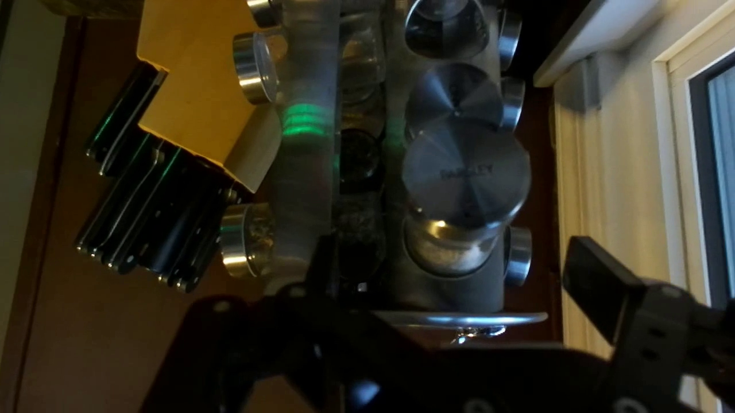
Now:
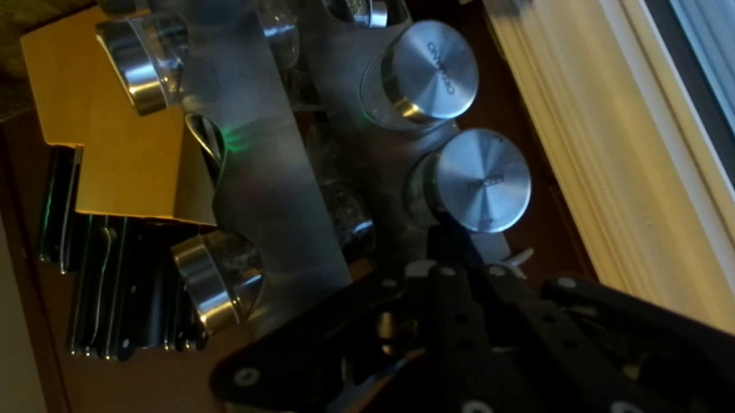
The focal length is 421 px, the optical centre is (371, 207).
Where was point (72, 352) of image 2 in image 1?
[78, 247]
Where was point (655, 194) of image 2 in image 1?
hidden
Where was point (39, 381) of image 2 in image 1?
[20, 264]
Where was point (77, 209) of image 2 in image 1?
[139, 123]
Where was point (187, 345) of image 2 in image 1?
[178, 283]
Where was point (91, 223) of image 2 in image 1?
[145, 141]
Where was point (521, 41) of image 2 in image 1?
[576, 139]
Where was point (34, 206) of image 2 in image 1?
[85, 104]
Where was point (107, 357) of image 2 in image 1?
[109, 264]
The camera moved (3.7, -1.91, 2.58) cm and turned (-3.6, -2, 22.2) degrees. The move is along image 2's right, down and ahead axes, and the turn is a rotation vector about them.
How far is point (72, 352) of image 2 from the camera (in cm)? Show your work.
In image 1: (78, 247)
Lens distortion: small
Without the rotation = (78, 247) rotated by (3.6, 2, -22.2) degrees = (133, 322)
Shift in x = 133 − 72 = 61 px
Pixels from centre = 133 − 371 = -238 px
Depth = (focal length × move right − pixels from centre × move ahead) / shift = (421 × 3.7 − (-238) × 2.58) / 61 = (1557.7 − (-614.04)) / 61 = 2171.74 / 61 = 35.6 cm
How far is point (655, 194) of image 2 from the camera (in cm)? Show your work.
In image 1: hidden, so can't triangulate
Depth ≈ 30.3 cm
